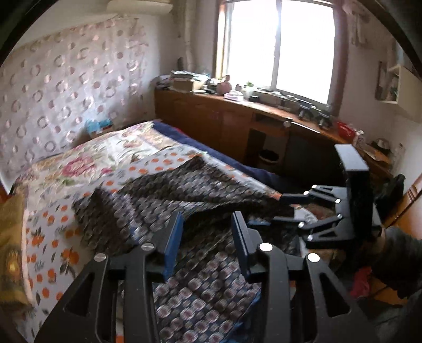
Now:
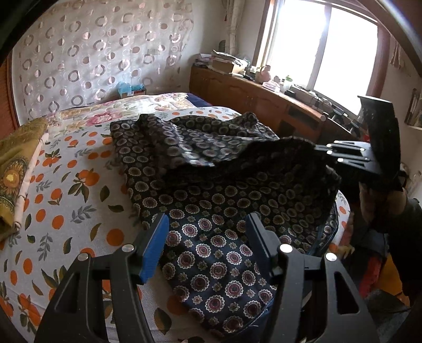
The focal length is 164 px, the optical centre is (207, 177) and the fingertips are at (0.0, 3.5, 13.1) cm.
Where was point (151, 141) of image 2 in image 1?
[107, 220]
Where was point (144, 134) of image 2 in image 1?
[100, 211]
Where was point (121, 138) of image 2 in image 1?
[82, 221]
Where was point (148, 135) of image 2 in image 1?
[103, 214]
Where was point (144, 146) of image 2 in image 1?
[103, 224]
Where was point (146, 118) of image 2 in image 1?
[100, 194]
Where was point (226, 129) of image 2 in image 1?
[175, 194]
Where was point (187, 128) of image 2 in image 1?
[139, 196]
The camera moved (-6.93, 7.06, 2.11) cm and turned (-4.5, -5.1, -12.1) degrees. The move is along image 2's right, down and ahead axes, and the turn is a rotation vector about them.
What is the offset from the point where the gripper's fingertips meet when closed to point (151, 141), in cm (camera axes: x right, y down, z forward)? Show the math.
In image 1: (107, 220)
Lens distortion: too large to triangulate
Depth ≈ 22.8 cm
Right of the camera ≈ -8.3 cm
Down from the camera ≈ -5.4 cm
From the fingertips = (right, down, depth) - fingertips = (-8.3, -5.4, 22.8) - (0.0, 3.5, 13.1) = (-8.3, -8.9, 9.7) cm
Is that point where the fingertips would close? no
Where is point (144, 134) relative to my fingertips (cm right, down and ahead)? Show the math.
In image 1: (100, 211)
Lens distortion: too large to triangulate
Depth ≈ 24.3 cm
Right of the camera ≈ -10.1 cm
Down from the camera ≈ -6.9 cm
From the fingertips = (right, down, depth) - fingertips = (-10.1, -6.9, 24.3) - (0.0, 3.5, 13.1) = (-10.1, -10.4, 11.2) cm
Is that point where the fingertips would close? no
